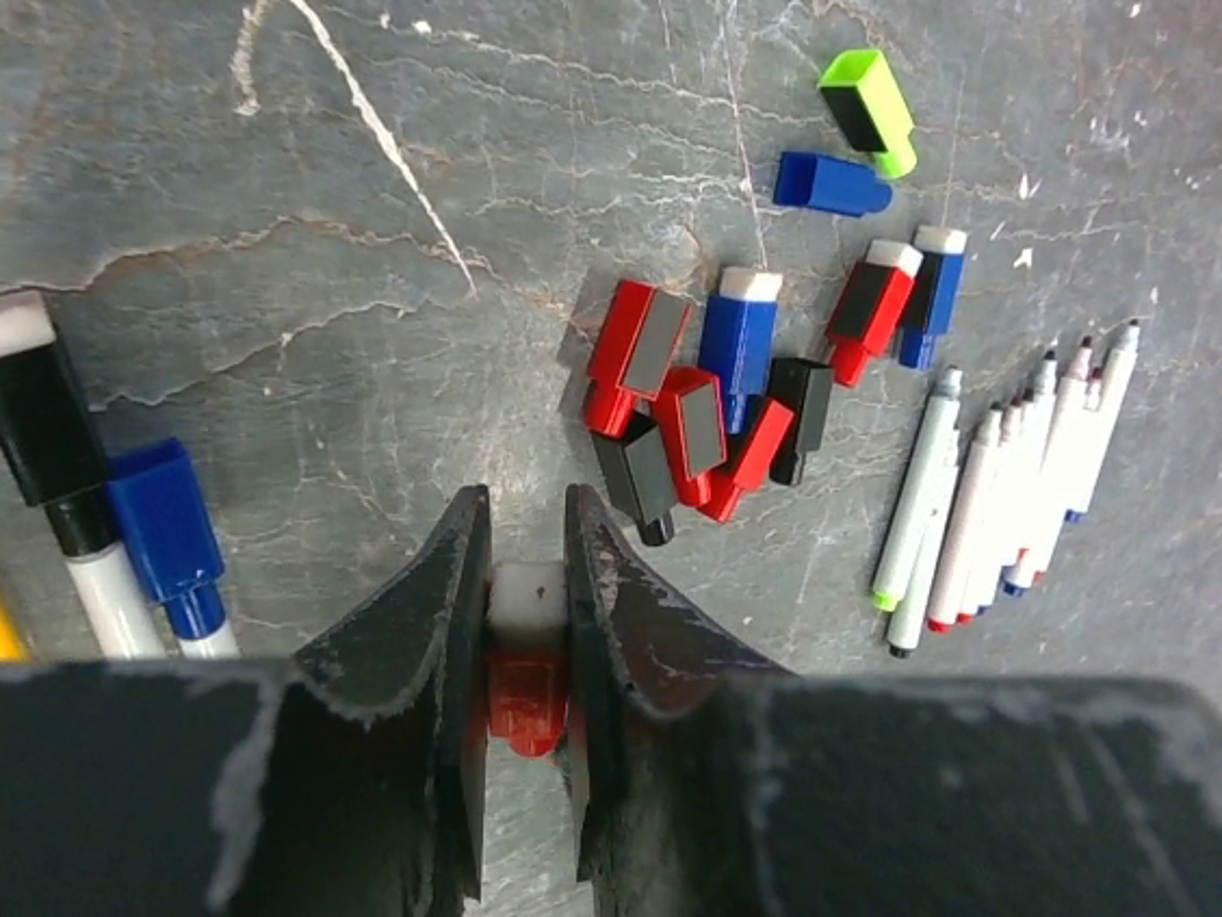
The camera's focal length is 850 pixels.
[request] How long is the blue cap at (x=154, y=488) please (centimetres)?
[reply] approximately 3.5 cm
